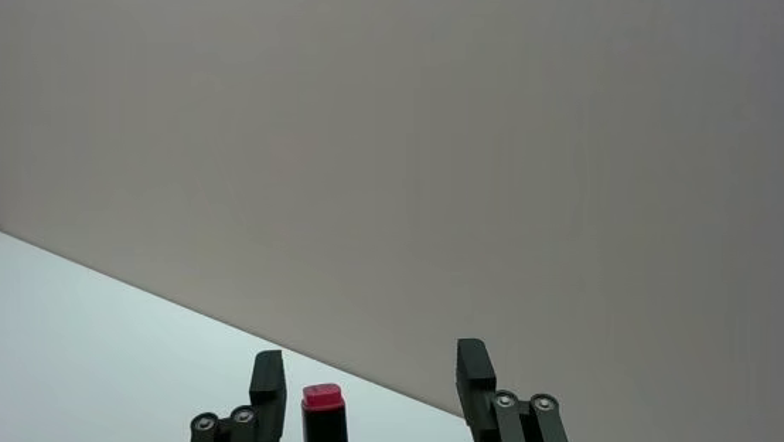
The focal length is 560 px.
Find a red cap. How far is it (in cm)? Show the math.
Location: (321, 398)
Edge pixels: (303, 398), (341, 398)
Size in the image = 341 − 303 = 38 px
Real size ≈ 1.3 cm
Distance = focal length × real size / size in the image = 560 × 1.3 / 38 = 19.2 cm
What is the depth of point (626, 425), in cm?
38.0
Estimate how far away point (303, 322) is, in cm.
52.5
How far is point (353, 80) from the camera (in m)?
0.44
